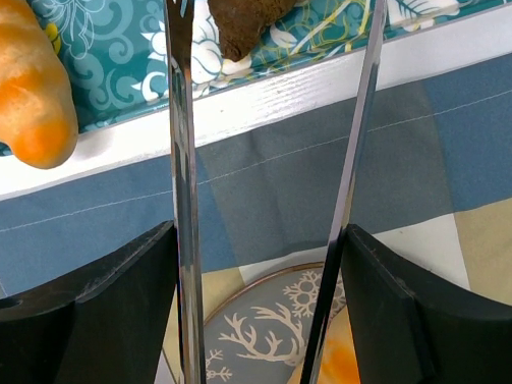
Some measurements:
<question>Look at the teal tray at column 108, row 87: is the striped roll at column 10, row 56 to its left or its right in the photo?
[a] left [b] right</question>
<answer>a</answer>
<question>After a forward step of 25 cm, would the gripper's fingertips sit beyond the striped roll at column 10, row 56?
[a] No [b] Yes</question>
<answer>b</answer>
